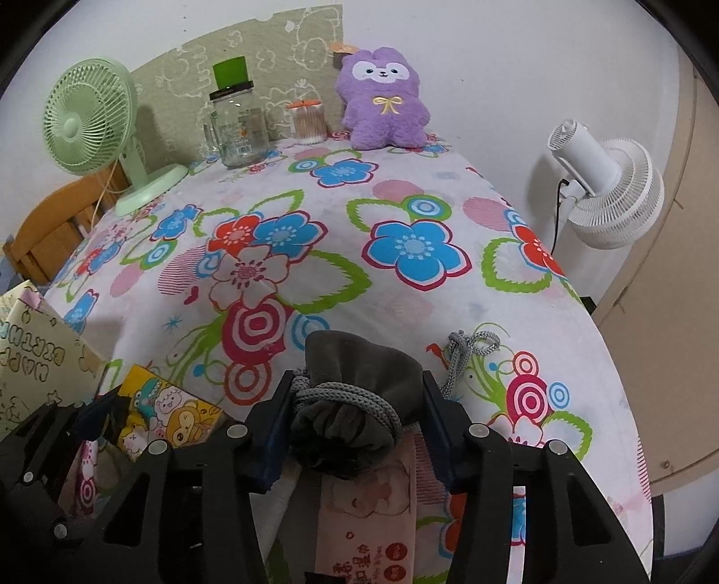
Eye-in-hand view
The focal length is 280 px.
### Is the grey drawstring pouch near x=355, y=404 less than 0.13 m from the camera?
yep

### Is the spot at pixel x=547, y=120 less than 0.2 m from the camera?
nope

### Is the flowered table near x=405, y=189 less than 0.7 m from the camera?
yep

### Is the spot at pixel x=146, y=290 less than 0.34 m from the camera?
yep

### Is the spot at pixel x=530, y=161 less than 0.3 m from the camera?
nope

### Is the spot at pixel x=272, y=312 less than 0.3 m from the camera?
yep

